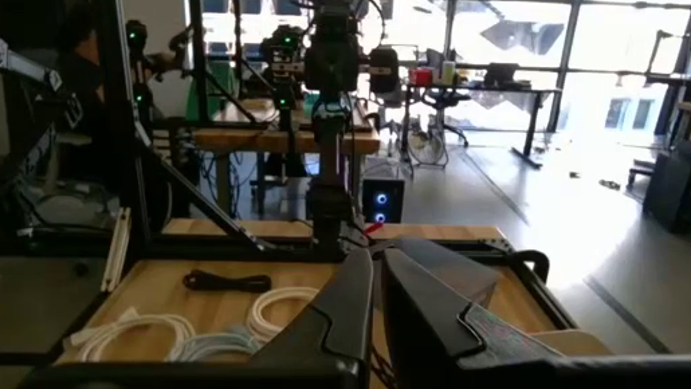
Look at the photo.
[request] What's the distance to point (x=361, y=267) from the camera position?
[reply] around 9 cm
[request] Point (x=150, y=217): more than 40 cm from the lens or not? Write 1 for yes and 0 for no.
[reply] 1
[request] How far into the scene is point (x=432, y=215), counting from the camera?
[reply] around 303 cm
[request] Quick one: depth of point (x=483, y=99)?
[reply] around 456 cm
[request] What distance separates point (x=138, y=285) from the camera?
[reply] around 74 cm
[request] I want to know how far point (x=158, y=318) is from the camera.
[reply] around 64 cm
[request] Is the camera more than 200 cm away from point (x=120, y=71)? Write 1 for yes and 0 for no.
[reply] 0
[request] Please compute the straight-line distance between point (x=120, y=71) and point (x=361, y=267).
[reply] around 74 cm
